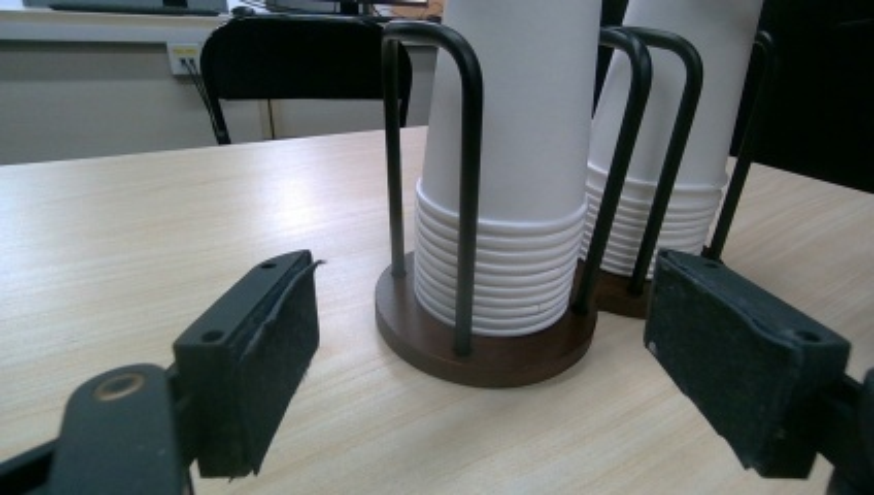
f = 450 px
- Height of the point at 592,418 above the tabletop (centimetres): 0.0
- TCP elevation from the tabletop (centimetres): 7.5
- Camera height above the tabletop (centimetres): 13.5
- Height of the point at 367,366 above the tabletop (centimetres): 0.0
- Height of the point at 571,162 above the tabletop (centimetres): 8.6
